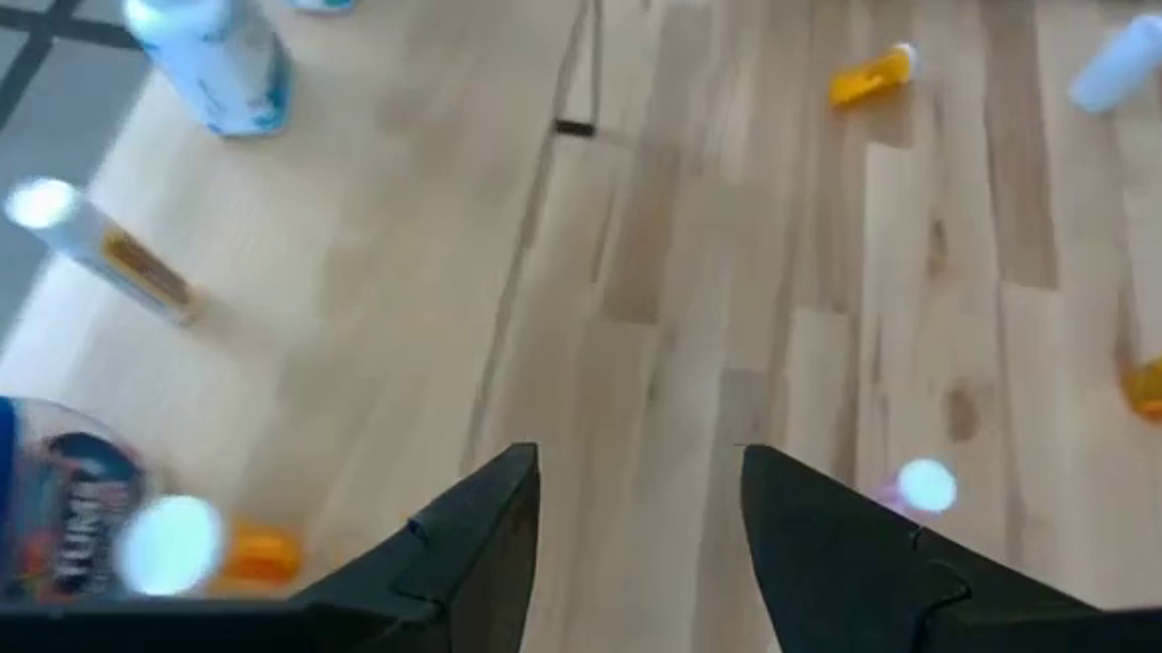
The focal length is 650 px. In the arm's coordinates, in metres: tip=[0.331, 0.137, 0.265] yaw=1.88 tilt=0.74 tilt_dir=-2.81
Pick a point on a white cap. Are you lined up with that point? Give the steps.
White cap: pixel (172, 544)
Spot straight below the gripper: (622, 585)
Error right in the image ≈ -0.126 m
Error up in the image ≈ -0.004 m
Image right, in the arm's axes = (cos(yaw), sin(yaw)) = (cos(1.88), sin(1.88)) = (-0.304, 0.953)
Image up, in the arm's axes = (-sin(yaw), cos(yaw)) = (-0.953, -0.304)
Move = error right · image right + error up · image up = -0.126 · (-0.304, 0.953) + (-0.004) · (-0.953, -0.304) = (0.042, -0.119) m
New position = tip + move = (0.331, 0.137) + (0.042, -0.119) = (0.373, 0.018) m
Distance to move = √(0.042² + (-0.119)²) = 0.126 m
Lined up (within 0.02 m)? 0.126 ≥ 0.02, so no
